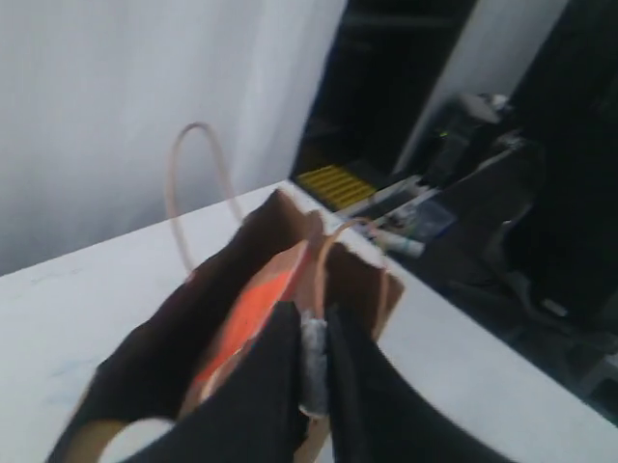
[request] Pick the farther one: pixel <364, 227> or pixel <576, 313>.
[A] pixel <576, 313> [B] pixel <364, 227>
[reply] B
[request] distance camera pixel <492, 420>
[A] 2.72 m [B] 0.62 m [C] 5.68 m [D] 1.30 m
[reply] B
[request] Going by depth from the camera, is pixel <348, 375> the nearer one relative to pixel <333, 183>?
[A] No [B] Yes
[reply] B
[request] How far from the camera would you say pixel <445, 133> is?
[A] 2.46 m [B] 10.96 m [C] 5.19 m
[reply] A
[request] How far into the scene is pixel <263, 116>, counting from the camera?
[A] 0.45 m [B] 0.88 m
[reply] B
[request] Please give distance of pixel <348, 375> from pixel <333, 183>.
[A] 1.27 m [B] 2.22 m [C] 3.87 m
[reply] B
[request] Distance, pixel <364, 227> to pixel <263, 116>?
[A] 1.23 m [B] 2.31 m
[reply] A
